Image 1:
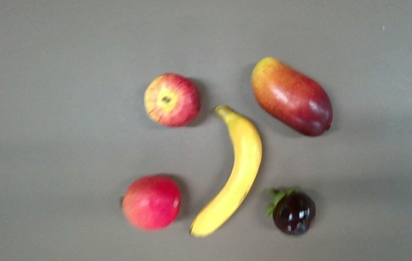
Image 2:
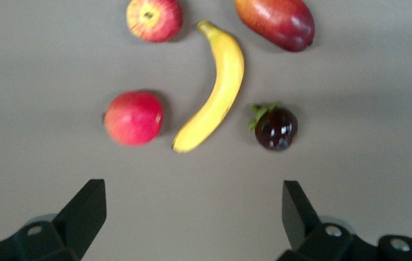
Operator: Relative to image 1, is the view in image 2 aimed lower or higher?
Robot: lower
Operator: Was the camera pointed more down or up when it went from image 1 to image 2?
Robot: down
